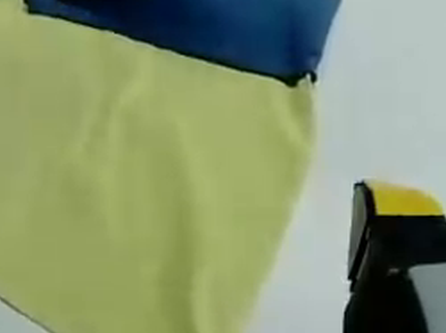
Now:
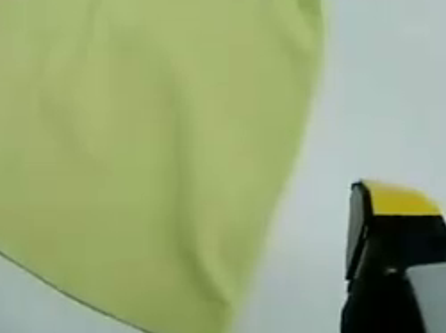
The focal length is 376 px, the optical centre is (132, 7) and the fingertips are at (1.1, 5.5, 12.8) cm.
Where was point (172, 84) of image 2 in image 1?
[176, 180]
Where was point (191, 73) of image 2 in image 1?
[195, 168]
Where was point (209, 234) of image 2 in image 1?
[202, 301]
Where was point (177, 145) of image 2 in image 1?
[179, 229]
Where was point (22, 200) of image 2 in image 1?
[33, 263]
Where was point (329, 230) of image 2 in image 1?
[310, 309]
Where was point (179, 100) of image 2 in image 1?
[182, 191]
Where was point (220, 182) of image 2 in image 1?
[215, 261]
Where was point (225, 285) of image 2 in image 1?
out of view
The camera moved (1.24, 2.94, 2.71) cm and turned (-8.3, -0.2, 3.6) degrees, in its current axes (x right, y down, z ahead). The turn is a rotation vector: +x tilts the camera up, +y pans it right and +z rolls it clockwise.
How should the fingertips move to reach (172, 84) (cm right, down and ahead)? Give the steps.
Same point in image 1: (176, 180)
Lens distortion: too large to triangulate
Depth ~ 20.1 cm
Right of the camera = (x - centre x) * depth / focal length = (172 - 132) * 20.1 / 376 = 2.1 cm
Down from the camera = (y - centre y) * depth / focal length = (84 - 7) * 20.1 / 376 = 4.1 cm
From the fingertips = (right, down, depth) - fingertips = (2.1, 4.1, 20.1) - (1.1, 5.5, 12.8) = (1.0, -1.4, 7.3) cm
Between the fingers? no
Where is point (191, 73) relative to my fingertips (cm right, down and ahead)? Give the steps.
Same point in image 1: (195, 168)
Lens distortion: too large to triangulate
Depth ~ 20.4 cm
Right of the camera ~ 3.3 cm
Down from the camera ~ 3.7 cm
From the fingertips = (right, down, depth) - fingertips = (3.3, 3.7, 20.4) - (1.1, 5.5, 12.8) = (2.2, -1.8, 7.6) cm
Between the fingers? no
